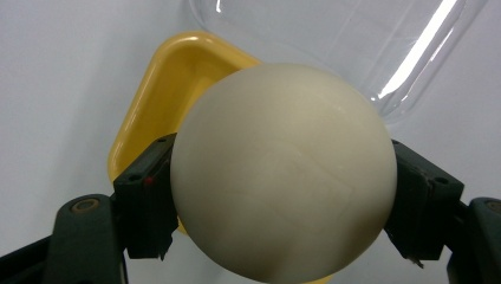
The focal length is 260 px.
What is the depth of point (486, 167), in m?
0.151
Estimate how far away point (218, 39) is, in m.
0.116
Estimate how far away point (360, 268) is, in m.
0.168
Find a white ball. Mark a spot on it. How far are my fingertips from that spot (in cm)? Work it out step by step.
Where the fingertips would meet: at (272, 159), depth ≈ 11.4 cm
White ball: at (284, 168), depth ≈ 6.7 cm
Ahead = object depth - fingertip depth = 6.7 - 11.4 = -4.7 cm
Right of the fingertips ≈ -0.1 cm
Down from the fingertips ≈ -0.1 cm
Straight-line distance = sqrt(ahead^2 + right^2 + down^2) = sqrt((-4.7)^2 + (-0.1)^2 + (-0.1)^2) = 4.7 cm
